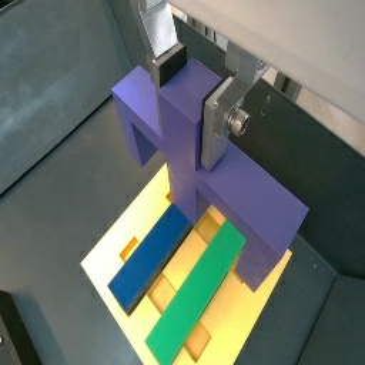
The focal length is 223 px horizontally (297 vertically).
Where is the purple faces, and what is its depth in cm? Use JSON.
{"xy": [193, 136], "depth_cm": 12.7}
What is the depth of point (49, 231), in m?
0.417
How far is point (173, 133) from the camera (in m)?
0.143
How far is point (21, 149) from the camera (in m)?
0.453
